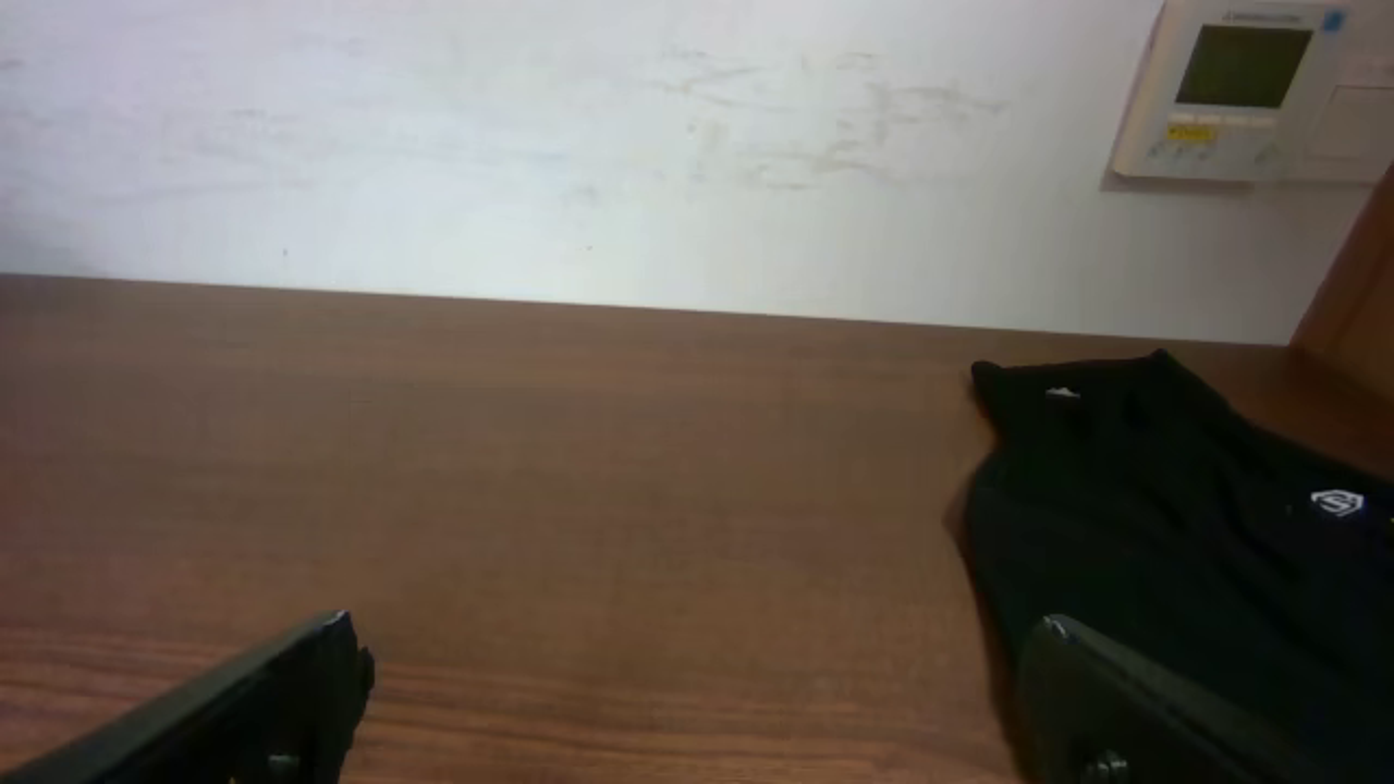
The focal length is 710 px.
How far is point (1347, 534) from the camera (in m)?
0.375
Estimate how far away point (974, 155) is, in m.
0.561
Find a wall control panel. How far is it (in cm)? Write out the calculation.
Location: (1249, 81)
Endpoints: (1135, 87), (1331, 92)
Apparent size = √((1331 − 1135)² + (92 − 87)²) = 196 px
Real size ≈ 14.3 cm
Depth = focal length × real size ÷ apparent size = 710 × 14.3 ÷ 196 = 51.8 cm
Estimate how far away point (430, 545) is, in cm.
35.7
